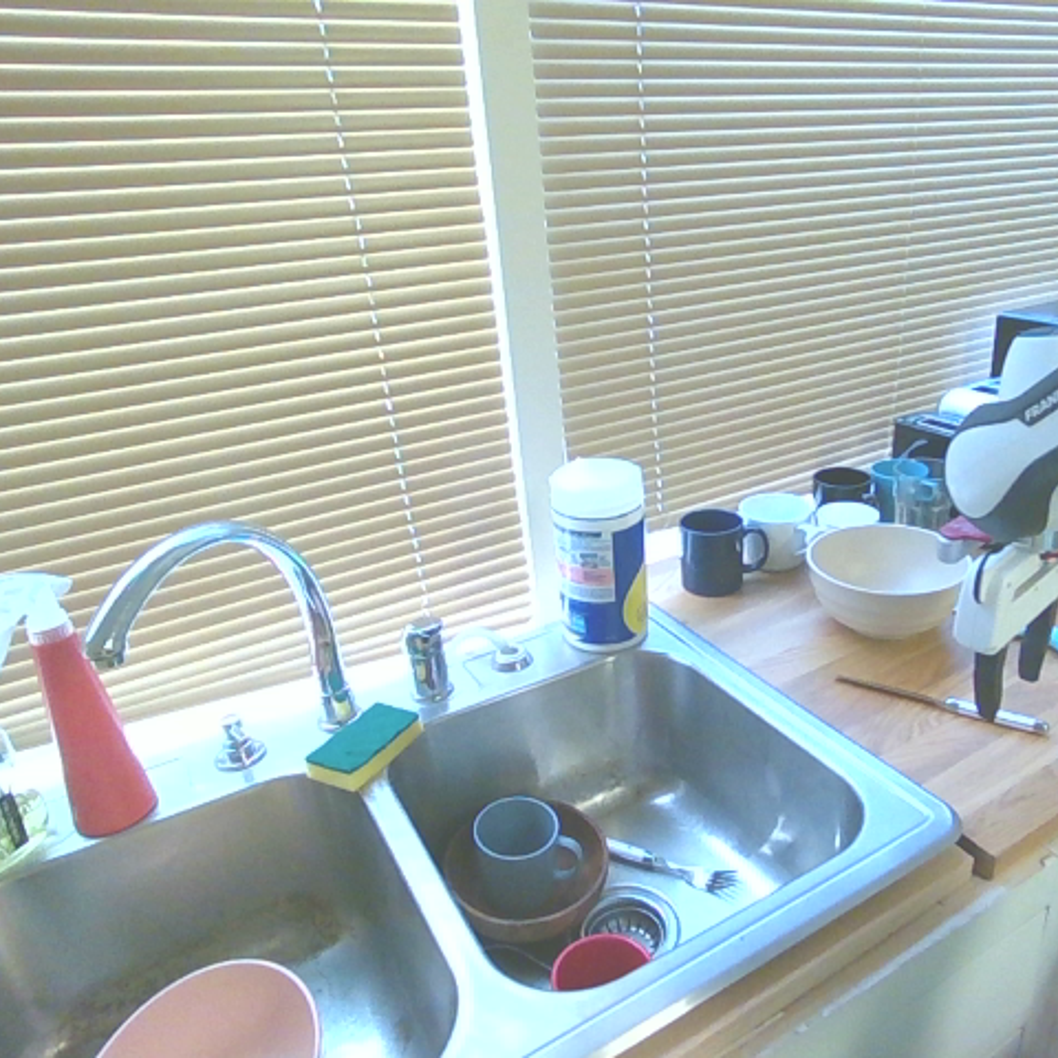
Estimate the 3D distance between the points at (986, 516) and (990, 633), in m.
0.146
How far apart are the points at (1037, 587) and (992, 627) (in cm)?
7.9
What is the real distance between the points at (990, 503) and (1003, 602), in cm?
14.5
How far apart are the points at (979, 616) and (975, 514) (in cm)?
13.2
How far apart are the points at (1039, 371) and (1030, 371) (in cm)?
0.7
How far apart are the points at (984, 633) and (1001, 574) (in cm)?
5.1
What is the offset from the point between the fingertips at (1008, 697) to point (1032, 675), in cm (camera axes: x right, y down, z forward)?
3.2, -1.8, 1.9
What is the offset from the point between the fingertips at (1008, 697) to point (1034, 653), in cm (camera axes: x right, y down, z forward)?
3.0, -4.0, 1.0
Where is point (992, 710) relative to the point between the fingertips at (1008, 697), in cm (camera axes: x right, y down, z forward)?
-3.2, 0.4, -4.1
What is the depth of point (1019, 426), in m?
0.567
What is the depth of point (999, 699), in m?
0.776
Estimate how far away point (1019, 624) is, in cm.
74.1
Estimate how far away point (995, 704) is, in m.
0.777
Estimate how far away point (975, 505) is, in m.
0.607
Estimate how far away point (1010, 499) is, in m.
0.581
